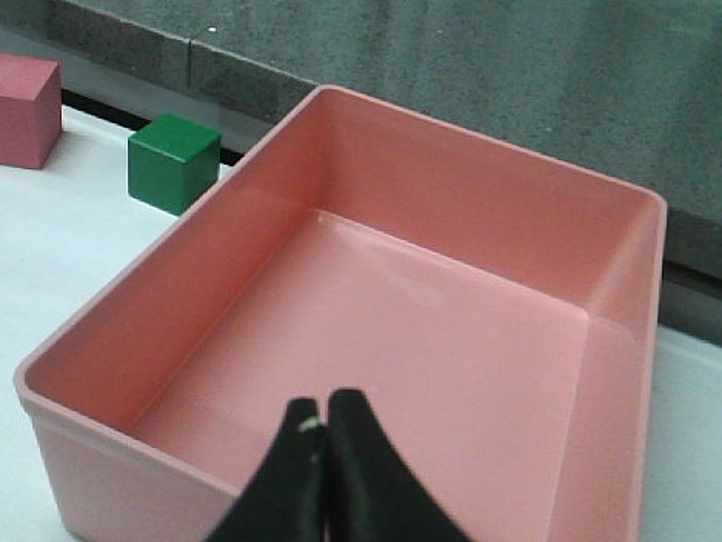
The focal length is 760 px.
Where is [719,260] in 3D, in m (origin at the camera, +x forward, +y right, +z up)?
(0.508, 0.232, 0.007)

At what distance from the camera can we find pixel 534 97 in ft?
1.953

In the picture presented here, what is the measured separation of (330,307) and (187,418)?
0.422 feet

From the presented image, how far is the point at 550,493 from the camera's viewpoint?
1.380ft

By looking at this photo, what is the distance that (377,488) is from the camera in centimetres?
8.5

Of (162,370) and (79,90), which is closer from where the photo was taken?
(162,370)

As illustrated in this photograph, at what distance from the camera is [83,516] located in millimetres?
333

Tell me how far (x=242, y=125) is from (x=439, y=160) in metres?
0.163

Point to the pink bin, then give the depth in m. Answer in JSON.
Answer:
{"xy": [142, 496], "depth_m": 0.298}

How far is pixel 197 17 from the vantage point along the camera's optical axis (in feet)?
1.928

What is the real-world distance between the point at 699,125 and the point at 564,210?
181 millimetres

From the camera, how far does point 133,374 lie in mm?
378

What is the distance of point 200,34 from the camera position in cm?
56.4

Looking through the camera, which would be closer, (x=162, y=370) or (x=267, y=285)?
(x=162, y=370)

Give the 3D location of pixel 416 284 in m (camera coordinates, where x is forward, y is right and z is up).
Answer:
(0.534, 0.039, -0.009)

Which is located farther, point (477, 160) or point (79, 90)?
point (79, 90)

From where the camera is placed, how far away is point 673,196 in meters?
0.511

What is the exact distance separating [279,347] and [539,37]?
0.414 m
